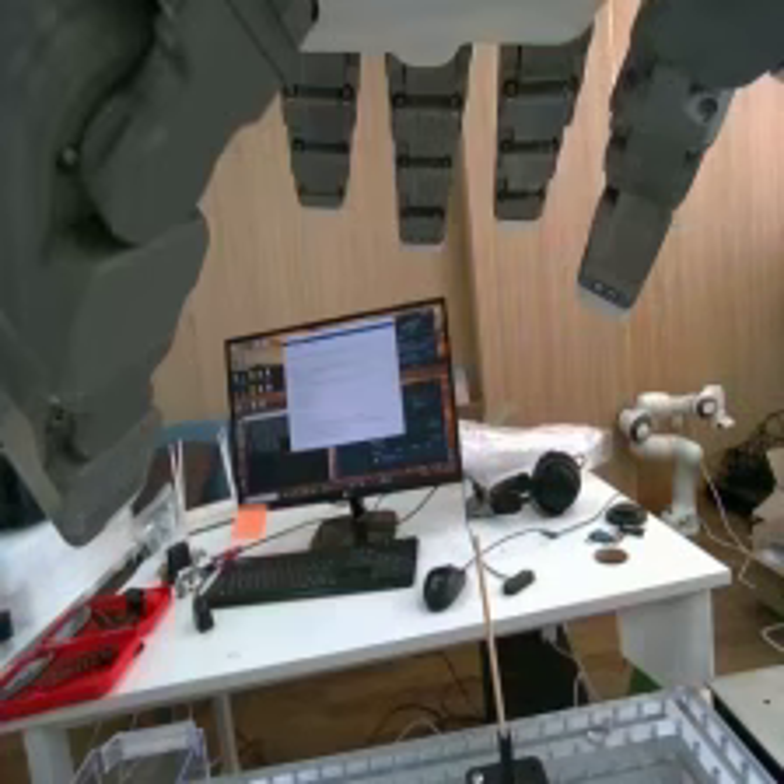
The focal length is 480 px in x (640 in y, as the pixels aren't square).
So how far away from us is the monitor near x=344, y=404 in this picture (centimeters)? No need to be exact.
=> 112 cm.
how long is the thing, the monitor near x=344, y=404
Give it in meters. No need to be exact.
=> 0.52 m.
